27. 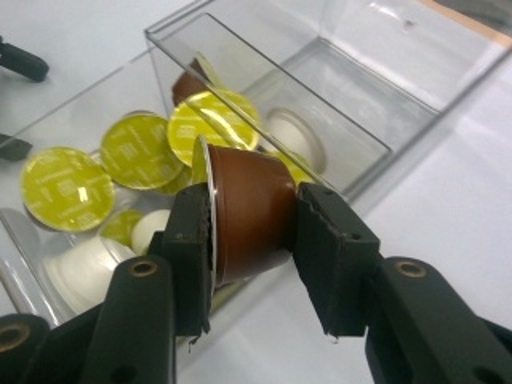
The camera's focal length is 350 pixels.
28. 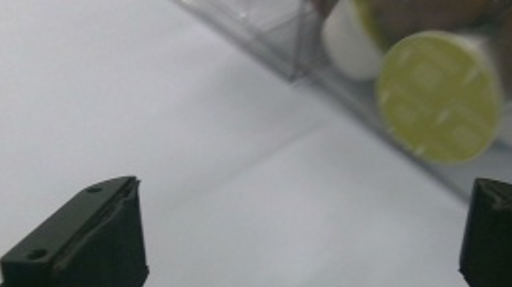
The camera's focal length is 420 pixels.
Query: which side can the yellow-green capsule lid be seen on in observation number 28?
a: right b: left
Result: a
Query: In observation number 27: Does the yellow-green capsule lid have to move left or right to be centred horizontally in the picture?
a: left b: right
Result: b
